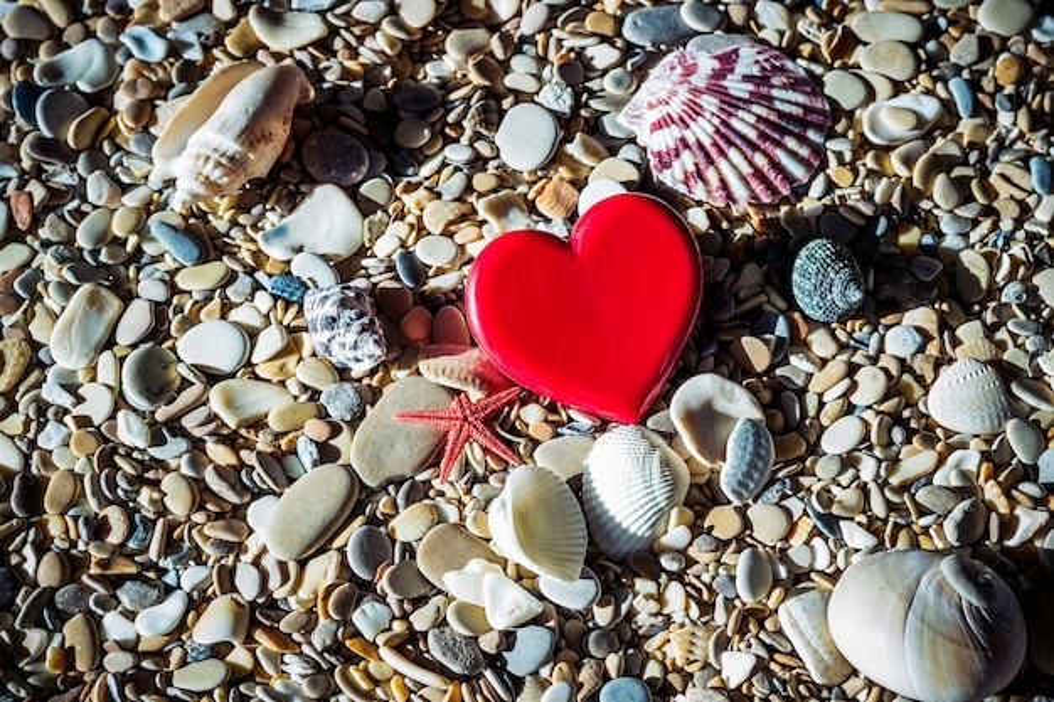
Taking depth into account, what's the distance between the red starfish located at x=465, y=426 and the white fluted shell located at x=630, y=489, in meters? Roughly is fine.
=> about 0.05 m
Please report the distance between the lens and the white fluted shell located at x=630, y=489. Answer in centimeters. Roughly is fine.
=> about 44 cm
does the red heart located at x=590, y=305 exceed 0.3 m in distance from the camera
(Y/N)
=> Y
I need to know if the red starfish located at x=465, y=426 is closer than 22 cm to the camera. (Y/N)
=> N
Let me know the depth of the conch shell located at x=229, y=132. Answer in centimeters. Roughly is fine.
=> about 45 cm
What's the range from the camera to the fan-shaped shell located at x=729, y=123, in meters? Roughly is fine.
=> about 0.46 m
